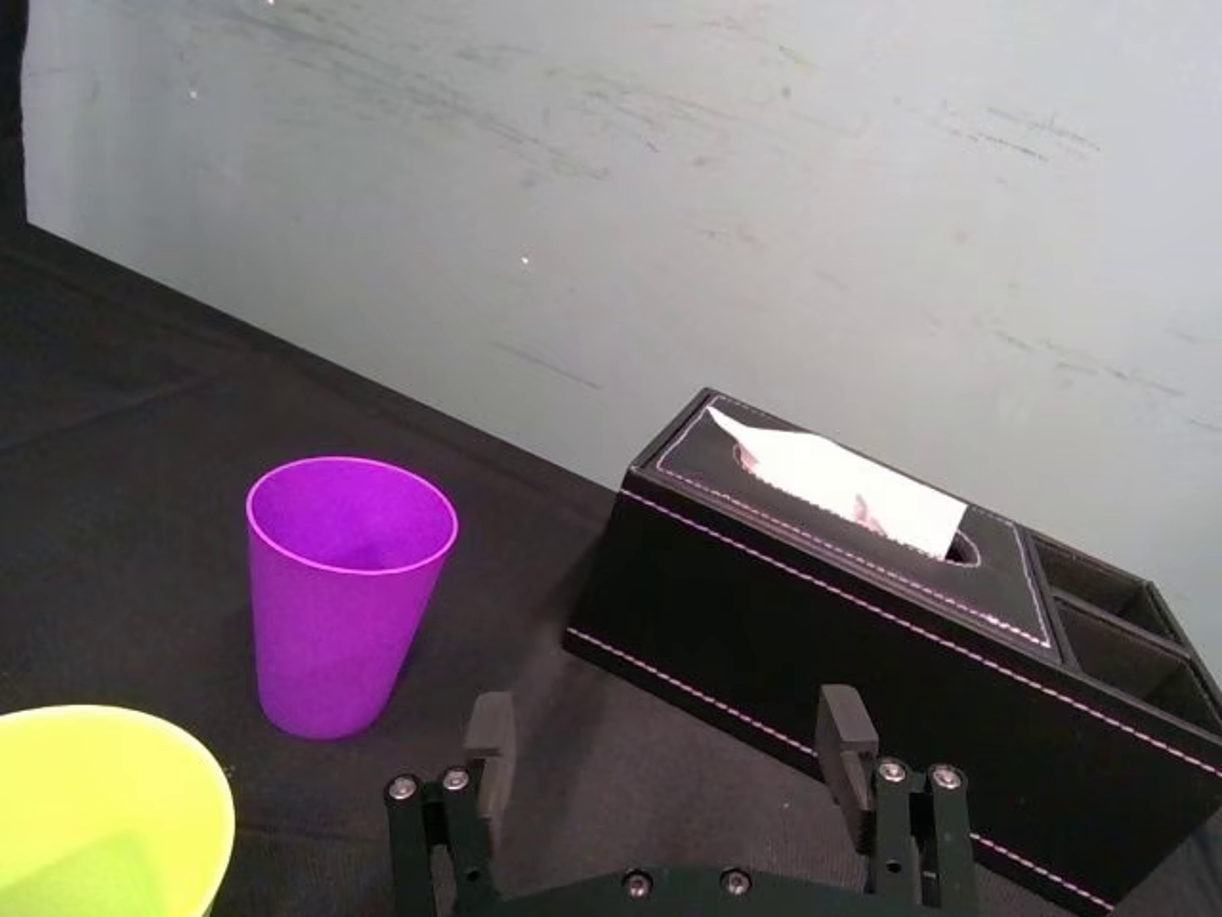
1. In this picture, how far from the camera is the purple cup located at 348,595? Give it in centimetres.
21.4 cm
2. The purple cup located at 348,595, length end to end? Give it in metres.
0.093 m
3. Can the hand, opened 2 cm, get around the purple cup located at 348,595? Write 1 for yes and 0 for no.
0
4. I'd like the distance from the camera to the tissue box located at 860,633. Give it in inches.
11.0 in
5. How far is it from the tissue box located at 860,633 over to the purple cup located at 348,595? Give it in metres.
0.181 m
